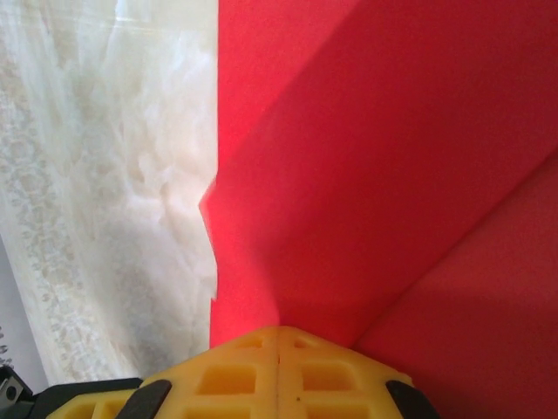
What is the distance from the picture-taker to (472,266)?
2.16 inches

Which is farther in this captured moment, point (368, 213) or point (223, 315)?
point (223, 315)

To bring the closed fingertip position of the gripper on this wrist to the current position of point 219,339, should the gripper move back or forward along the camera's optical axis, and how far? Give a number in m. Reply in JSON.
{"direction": "forward", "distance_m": 0.026}

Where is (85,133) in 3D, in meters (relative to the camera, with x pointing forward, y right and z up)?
(0.164, -0.094, 0.039)

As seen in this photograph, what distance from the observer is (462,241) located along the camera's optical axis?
0.055 m

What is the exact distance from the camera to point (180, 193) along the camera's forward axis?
0.381 ft

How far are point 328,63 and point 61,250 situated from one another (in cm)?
27.1

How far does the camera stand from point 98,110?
5.79 inches

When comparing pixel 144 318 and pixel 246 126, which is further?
pixel 144 318

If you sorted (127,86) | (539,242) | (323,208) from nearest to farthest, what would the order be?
(539,242) → (323,208) → (127,86)

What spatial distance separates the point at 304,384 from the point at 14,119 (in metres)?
0.309

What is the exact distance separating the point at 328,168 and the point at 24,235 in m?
0.412

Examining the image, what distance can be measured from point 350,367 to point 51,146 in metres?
0.223

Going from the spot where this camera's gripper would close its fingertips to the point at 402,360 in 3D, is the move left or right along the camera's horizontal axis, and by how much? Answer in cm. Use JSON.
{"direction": "right", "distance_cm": 2.4}

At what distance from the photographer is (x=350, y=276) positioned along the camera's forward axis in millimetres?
71

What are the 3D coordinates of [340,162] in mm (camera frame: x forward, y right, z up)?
(66, 12, 10)

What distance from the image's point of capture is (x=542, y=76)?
0.144 feet

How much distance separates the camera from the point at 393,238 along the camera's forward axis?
63 mm

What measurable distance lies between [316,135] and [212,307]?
0.250 feet

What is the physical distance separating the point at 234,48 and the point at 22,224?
0.389 meters

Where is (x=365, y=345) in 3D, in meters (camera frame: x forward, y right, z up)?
(0.074, 0.019, -0.029)

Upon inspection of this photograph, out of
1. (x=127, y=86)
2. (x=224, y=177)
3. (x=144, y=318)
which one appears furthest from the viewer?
(x=144, y=318)

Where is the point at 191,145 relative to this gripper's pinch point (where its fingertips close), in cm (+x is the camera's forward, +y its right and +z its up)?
(1.1, -2.8, 5.6)

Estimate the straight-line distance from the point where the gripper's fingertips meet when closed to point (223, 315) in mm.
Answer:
28

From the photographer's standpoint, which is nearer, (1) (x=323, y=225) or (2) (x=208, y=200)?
(1) (x=323, y=225)

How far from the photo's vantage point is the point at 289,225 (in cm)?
7.9

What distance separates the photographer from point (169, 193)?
0.398ft
